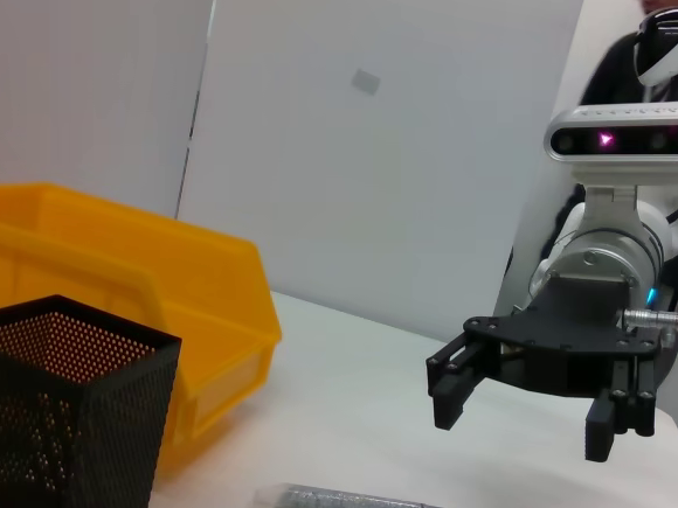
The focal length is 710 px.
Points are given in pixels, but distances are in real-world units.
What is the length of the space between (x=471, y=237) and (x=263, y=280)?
376mm

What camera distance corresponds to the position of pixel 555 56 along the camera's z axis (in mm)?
771

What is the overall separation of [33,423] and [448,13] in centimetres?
65.9

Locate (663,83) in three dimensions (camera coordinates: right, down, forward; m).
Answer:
(0.877, -0.463, 1.978)

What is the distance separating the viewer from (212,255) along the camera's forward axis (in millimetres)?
509

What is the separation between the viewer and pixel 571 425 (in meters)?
0.649

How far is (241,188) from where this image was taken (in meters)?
0.867

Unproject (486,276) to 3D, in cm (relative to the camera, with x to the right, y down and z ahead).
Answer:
(16.9, 2.5, 82.0)

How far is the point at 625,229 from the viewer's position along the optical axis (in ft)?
1.515

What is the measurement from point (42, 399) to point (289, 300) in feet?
1.898

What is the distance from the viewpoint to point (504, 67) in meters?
0.783

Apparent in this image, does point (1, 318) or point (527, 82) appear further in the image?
point (527, 82)

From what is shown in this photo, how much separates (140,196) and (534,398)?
475 mm

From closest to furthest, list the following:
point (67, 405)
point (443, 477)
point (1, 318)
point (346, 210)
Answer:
point (67, 405), point (1, 318), point (443, 477), point (346, 210)

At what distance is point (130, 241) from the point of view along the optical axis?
1.727ft

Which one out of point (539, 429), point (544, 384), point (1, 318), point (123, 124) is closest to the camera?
point (1, 318)

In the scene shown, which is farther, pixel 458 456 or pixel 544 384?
pixel 458 456

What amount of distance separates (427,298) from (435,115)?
0.211 m

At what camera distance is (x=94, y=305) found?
0.397m

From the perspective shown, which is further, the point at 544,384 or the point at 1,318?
the point at 544,384

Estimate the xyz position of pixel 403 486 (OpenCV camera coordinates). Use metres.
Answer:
(0.042, 0.153, 0.469)

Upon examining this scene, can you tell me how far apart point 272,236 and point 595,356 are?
54.6cm

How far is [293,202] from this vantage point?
855 millimetres
